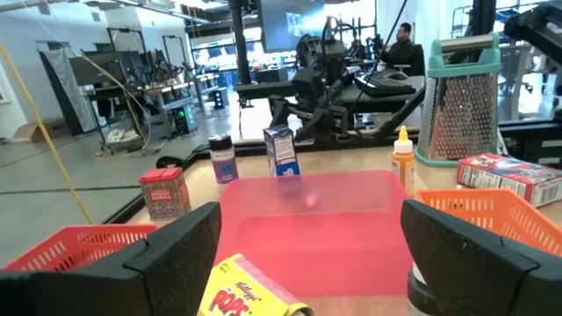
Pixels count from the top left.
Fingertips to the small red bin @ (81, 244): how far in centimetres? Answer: 40.9 cm from the fingertips.
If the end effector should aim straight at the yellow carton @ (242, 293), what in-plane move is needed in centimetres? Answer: Slide 3.2 cm to the left and 6.4 cm down.
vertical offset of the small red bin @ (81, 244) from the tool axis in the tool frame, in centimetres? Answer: In gripper coordinates, the vertical correction needed to align with the small red bin @ (81, 244) is 18.4 cm down.
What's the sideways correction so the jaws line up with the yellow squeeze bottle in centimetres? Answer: Something like 17.6 cm to the right.
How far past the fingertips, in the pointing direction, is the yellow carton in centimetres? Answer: Looks like 2.3 cm.
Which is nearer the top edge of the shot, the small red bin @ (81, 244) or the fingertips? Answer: The fingertips are nearer the top of the shot than the small red bin @ (81, 244).
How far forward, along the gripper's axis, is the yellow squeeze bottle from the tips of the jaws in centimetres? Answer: Something like 32.7 cm.
